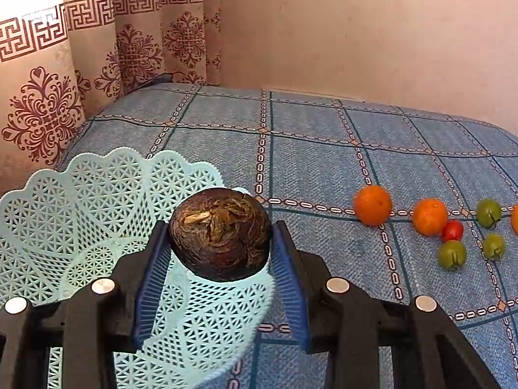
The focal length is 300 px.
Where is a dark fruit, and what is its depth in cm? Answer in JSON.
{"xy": [219, 235], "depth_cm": 10.7}
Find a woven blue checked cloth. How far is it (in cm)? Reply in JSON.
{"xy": [343, 146], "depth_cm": 37.0}
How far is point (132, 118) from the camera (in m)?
0.415
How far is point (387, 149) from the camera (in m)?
0.364
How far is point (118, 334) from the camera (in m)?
0.064
